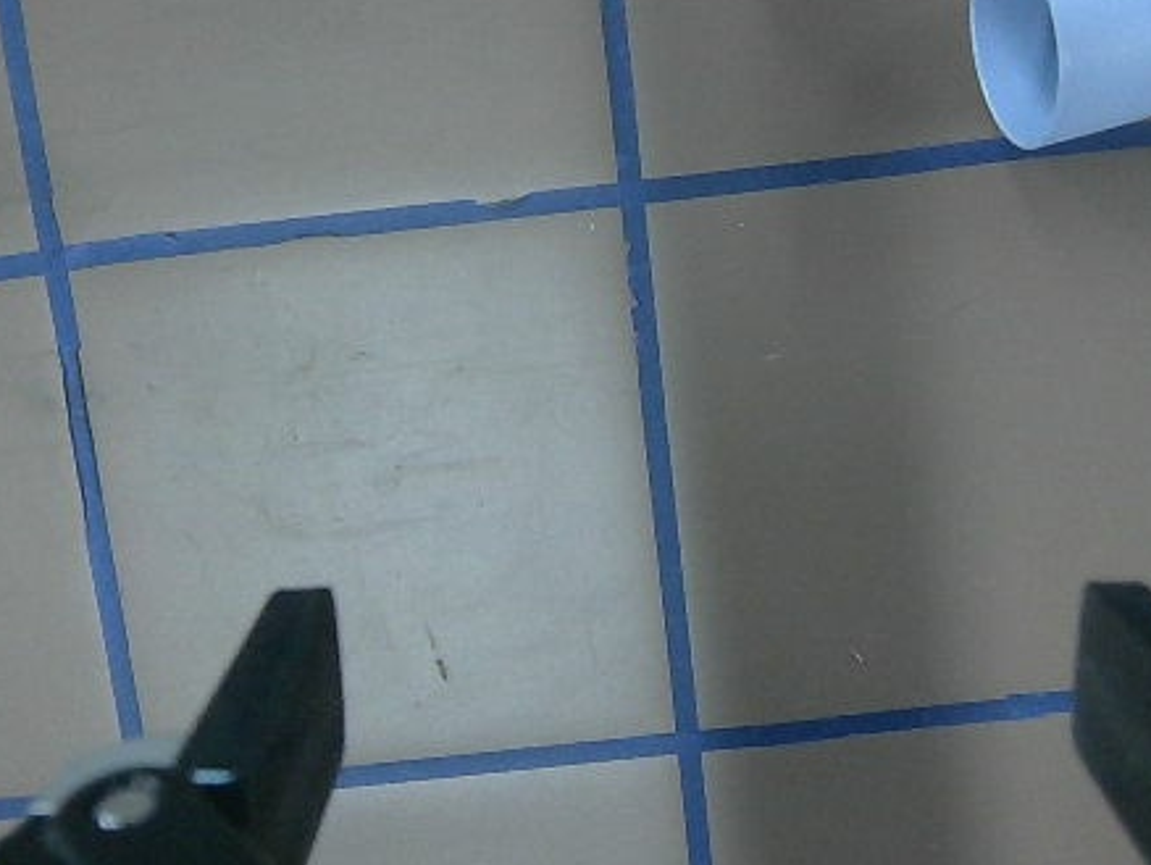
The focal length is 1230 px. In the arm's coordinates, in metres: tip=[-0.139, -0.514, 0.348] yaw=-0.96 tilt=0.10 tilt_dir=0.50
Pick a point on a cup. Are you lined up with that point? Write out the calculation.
Cup: at (1112, 22)
Spot straight below the gripper: (657, 313)
Offset right in the picture ≈ 0.154 m
Offset up in the picture ≈ 0.106 m
Picture right, in the arm's axes = (cos(yaw), sin(yaw)) = (cos(-0.96), sin(-0.96)) = (0.574, -0.819)
Picture up, in the arm's axes = (-sin(yaw), cos(yaw)) = (0.819, 0.574)
Move = offset right × picture right + offset up × picture up = 0.154 × (0.574, -0.819) + 0.106 × (0.819, 0.574) = (0.175, -0.065) m
New position = tip + move = (-0.139, -0.514) + (0.175, -0.065) = (0.036, -0.579) m
Distance to move = √(0.175² + (-0.065)²) = 0.187 m
Lined up (within 0.02 m)? 0.187 ≥ 0.02, so no
